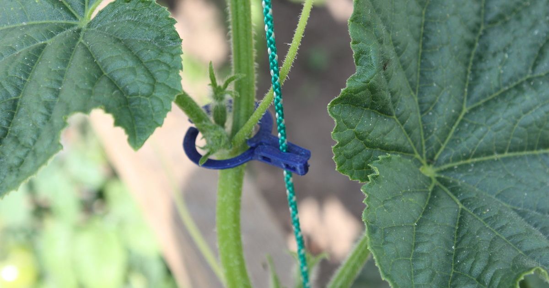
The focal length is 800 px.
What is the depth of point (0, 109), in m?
0.23
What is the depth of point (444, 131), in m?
0.26
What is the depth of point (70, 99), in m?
0.23
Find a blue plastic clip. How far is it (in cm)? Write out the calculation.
Pixel: (255, 152)
Endpoints: (183, 146), (310, 154)
Size in the image = √((310 − 183)² + (154 − 146)²) = 127 px
Actual size ≈ 4.0 cm
Distance from the camera = focal length × actual size / size in the image = 800 × 4.0 / 127 = 25.2 cm
